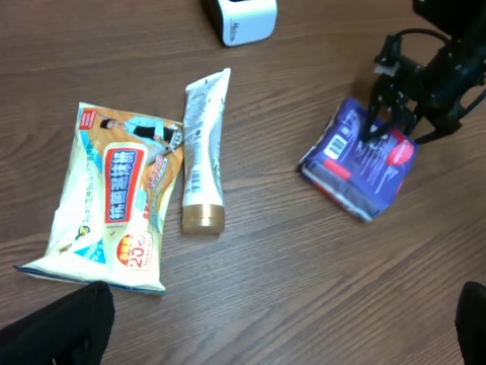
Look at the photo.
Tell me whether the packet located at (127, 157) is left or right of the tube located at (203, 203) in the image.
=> Left.
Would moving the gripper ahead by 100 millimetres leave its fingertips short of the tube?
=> Yep.
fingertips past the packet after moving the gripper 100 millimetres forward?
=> Nope.
